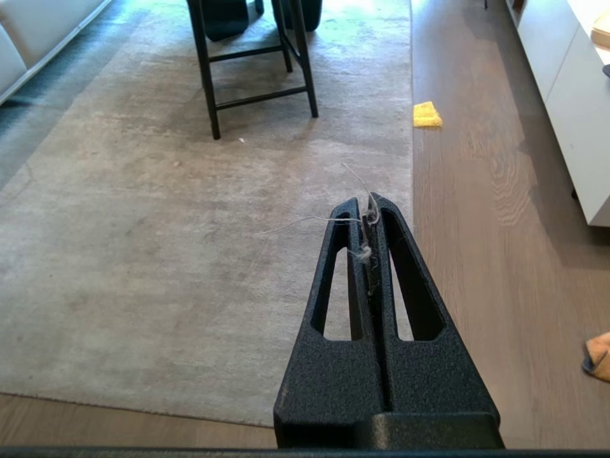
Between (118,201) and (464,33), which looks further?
(464,33)

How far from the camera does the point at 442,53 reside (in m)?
1.94

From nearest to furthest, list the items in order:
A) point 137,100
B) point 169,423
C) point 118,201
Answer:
point 169,423
point 118,201
point 137,100

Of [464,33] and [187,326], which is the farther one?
[464,33]

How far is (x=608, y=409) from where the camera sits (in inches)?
35.12

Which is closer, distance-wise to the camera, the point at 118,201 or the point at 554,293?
the point at 554,293

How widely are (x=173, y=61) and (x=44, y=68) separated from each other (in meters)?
0.63

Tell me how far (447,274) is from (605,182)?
47.7cm

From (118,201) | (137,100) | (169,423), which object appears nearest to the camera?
(169,423)

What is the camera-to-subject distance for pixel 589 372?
0.94m

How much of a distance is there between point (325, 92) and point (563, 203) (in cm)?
103.2

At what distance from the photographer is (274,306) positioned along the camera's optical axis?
1134 mm

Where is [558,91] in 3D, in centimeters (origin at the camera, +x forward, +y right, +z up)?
(135.6, 87.0, 47.2)

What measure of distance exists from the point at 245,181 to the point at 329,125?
0.43 metres

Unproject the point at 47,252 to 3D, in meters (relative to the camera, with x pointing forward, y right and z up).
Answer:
(1.317, -0.803, -0.074)

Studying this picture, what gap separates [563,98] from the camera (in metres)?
1.32

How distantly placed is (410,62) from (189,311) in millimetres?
1496

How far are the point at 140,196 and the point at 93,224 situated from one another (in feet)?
0.56

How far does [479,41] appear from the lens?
1997 mm

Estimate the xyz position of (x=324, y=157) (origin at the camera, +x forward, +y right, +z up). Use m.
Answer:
(1.510, 0.072, 0.260)

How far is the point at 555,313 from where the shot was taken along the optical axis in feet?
3.45

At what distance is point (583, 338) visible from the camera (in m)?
1.00

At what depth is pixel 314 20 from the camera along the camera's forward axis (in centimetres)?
205.8
